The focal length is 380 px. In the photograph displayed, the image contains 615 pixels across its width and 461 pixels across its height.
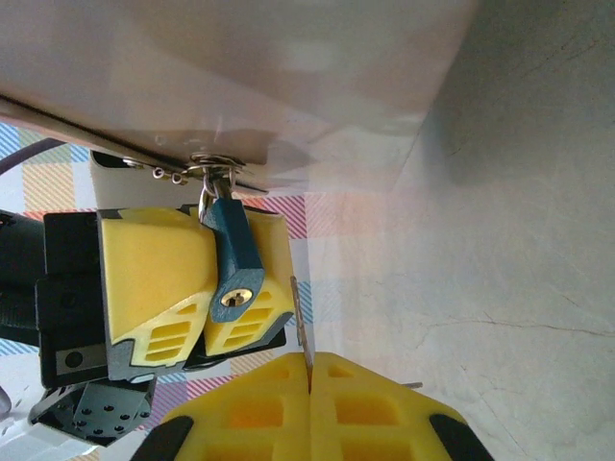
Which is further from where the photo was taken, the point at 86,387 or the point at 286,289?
the point at 86,387

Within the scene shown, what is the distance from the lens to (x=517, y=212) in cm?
14.3

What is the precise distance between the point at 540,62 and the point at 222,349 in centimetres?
14.6

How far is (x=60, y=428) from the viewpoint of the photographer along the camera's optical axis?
251 millimetres

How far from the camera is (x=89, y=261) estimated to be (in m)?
0.145

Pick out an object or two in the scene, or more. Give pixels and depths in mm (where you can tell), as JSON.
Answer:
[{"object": "key", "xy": [303, 320]}, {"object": "small blue padlock", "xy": [235, 257], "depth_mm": 88}]

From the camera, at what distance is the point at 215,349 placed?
12.8 cm

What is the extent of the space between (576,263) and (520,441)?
8.1cm

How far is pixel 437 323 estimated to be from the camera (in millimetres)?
213

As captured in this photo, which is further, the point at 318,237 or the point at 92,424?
the point at 318,237

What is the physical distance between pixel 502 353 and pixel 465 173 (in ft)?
0.267

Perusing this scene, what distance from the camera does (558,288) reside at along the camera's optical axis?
126mm

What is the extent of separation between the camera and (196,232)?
9.3 cm

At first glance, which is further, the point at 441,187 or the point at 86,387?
the point at 86,387

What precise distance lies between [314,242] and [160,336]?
1.658ft

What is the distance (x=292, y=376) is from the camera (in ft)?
0.260

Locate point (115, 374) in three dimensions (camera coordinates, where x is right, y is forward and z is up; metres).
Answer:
(-0.059, 0.119, -0.045)

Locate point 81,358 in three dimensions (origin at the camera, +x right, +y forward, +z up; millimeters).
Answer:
(-87, 146, -50)
